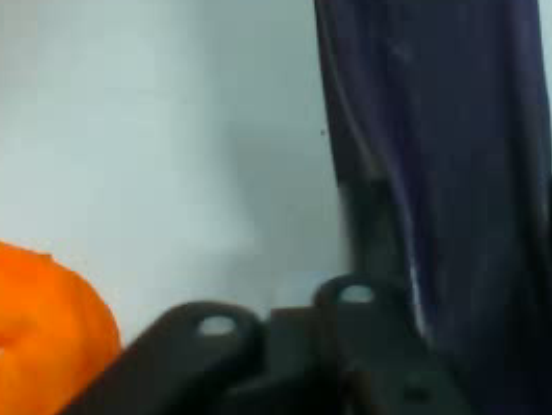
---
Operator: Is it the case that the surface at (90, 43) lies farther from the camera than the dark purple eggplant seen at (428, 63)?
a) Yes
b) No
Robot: a)
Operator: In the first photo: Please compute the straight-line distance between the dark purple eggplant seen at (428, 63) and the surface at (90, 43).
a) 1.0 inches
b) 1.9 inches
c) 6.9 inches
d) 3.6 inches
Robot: d)
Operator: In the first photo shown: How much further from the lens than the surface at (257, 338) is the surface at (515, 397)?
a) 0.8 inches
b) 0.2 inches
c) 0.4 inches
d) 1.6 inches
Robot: d)
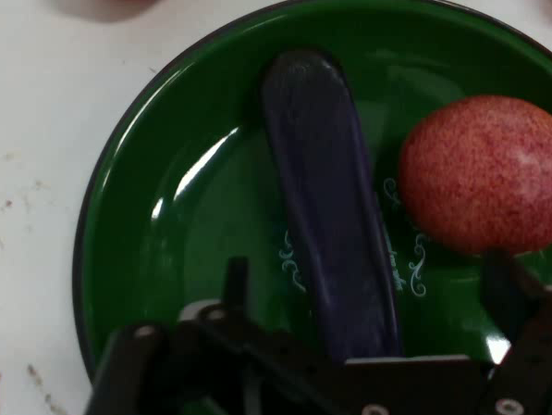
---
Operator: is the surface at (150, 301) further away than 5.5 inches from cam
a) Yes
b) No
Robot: a)
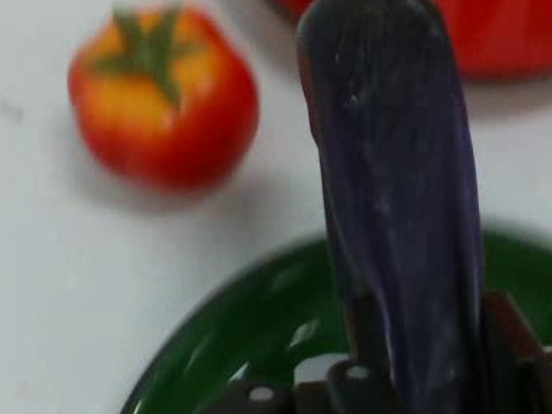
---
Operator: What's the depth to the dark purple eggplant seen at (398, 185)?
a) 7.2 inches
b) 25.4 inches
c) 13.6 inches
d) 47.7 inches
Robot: a)
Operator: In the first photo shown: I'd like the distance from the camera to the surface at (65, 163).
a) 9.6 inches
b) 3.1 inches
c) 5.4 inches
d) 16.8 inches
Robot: a)
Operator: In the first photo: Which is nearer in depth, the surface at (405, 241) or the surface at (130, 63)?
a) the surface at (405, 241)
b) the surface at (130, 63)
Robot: a)
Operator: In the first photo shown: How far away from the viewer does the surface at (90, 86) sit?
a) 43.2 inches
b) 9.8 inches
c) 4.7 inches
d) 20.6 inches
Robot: b)
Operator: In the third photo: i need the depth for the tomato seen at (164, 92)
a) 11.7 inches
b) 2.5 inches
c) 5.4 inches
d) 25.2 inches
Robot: a)
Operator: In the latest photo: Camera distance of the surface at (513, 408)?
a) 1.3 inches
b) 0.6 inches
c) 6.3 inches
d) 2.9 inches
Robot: c)
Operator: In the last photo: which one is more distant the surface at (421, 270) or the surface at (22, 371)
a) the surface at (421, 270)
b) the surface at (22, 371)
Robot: b)
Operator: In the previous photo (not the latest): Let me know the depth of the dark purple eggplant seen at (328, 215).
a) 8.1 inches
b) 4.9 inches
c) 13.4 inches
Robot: a)
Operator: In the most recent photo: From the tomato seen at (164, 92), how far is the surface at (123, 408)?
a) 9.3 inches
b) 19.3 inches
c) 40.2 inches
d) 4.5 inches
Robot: d)
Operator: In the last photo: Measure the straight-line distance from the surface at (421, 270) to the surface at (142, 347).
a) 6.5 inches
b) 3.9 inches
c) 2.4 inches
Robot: a)
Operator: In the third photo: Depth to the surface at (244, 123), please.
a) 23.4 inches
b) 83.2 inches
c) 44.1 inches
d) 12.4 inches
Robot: d)
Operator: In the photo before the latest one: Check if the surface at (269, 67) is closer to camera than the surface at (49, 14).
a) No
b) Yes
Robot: b)
